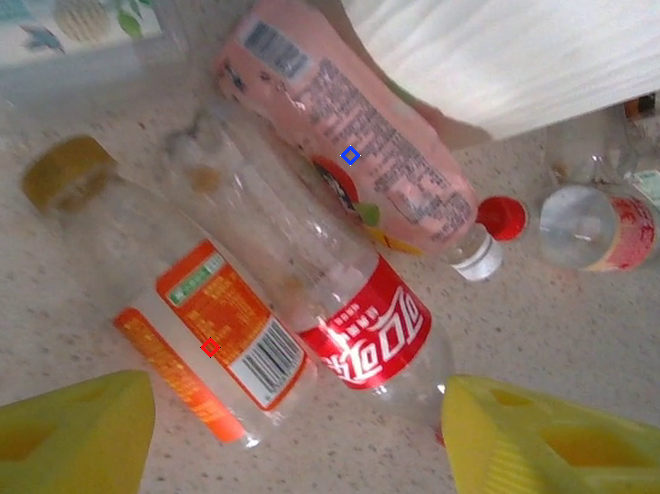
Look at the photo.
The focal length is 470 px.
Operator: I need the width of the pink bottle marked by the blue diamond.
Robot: The physical width of the pink bottle marked by the blue diamond comes out to 5.9cm.
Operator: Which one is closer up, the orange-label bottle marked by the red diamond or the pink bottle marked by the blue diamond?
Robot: Looking at the orange-label bottle marked by the red diamond and the pink bottle marked by the blue diamond, what sits nearer the lens is the orange-label bottle.
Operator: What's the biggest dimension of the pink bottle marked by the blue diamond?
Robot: The maximum extent of the pink bottle marked by the blue diamond is roughly 20.1cm.
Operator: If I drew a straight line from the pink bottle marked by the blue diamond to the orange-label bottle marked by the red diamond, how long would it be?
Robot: The direct distance between the pink bottle marked by the blue diamond and the orange-label bottle marked by the red diamond works out to 12.2cm.
